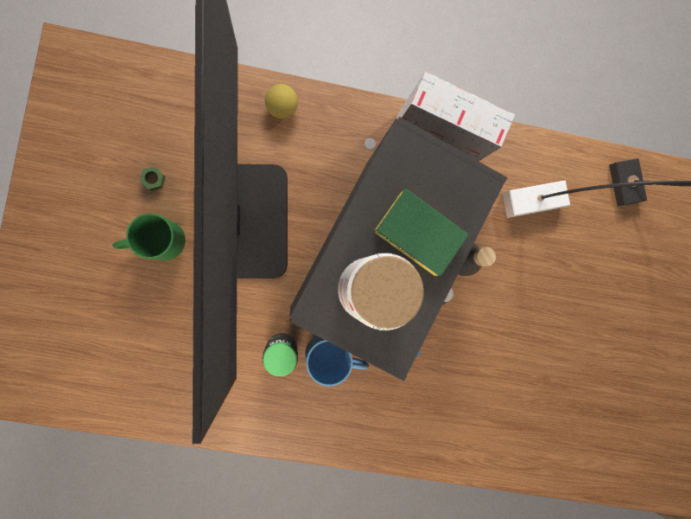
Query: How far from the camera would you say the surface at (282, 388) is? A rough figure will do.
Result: 101 cm
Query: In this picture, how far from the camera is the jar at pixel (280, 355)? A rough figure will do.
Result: 87 cm
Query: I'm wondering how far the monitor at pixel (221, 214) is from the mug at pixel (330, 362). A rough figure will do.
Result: 45 cm
